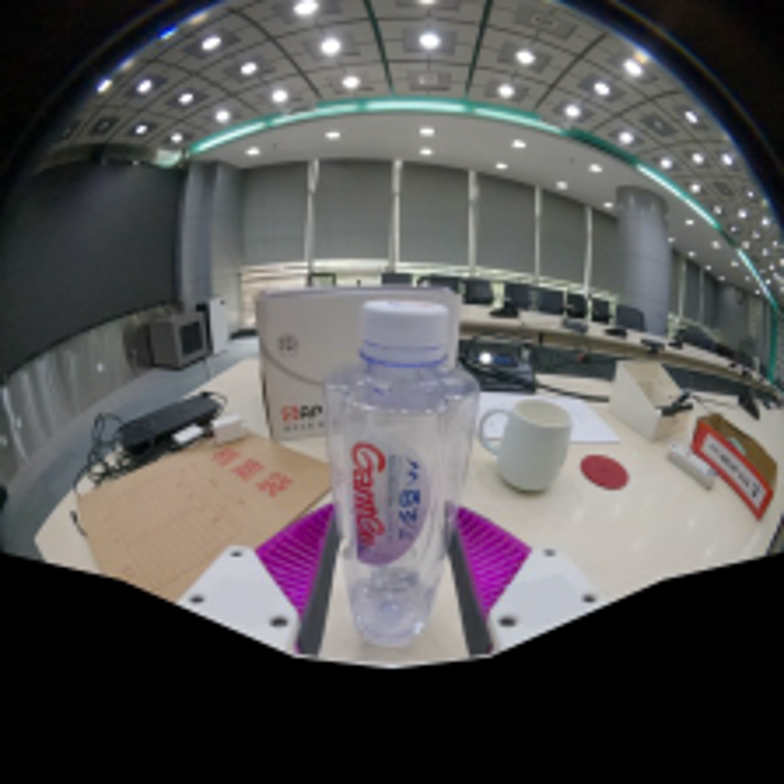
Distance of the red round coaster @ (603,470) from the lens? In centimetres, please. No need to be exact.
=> 38
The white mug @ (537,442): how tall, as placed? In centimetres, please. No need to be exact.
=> 10
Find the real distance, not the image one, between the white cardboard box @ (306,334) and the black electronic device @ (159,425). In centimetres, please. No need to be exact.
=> 30
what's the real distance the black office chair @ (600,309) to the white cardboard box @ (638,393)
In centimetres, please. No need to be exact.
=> 623
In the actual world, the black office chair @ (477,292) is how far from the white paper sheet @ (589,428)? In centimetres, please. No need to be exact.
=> 478
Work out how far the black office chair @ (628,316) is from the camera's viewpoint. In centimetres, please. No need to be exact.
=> 289
